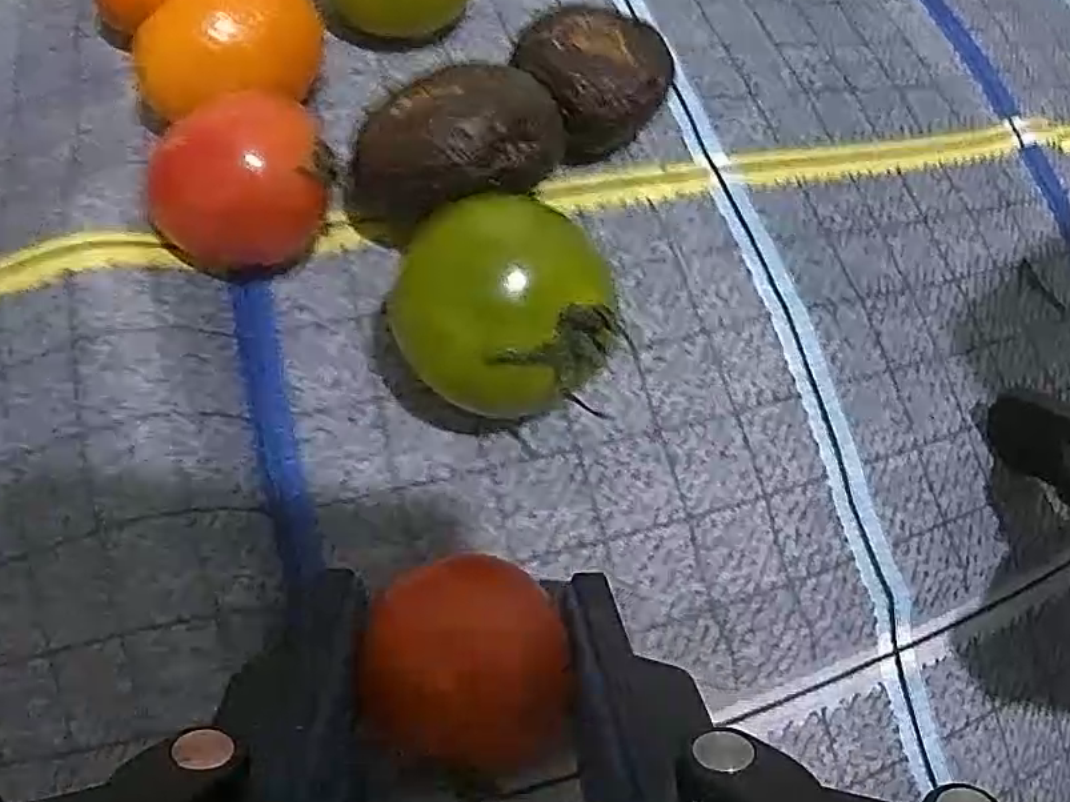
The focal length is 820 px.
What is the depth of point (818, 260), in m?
0.163
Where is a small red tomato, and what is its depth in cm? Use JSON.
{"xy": [463, 660], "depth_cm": 9.8}
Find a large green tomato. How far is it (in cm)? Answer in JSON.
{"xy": [503, 303], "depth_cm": 11.9}
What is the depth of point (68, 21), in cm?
17.8
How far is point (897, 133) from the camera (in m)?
0.182
